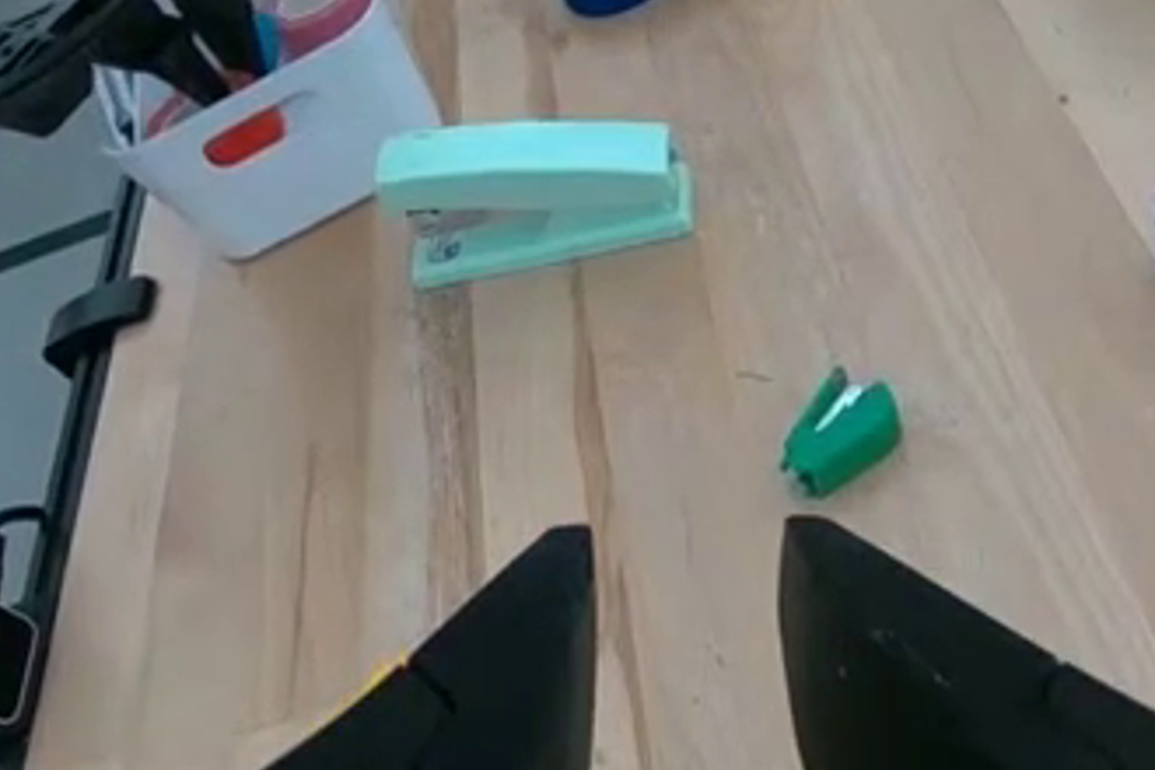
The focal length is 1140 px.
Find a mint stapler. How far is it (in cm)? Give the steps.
Position in the image: (523, 194)
Endpoints: (522, 125), (549, 262)
Span in pixels = √((549 − 522)² + (262 − 125)²) = 140 px
Physical span ≈ 5.6 cm
Distance from the camera = focal length × physical span / span in pixels = 1140 × 5.6 / 140 = 45.6 cm
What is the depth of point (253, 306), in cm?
51.3
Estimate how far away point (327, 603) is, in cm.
39.8
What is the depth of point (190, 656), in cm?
40.7
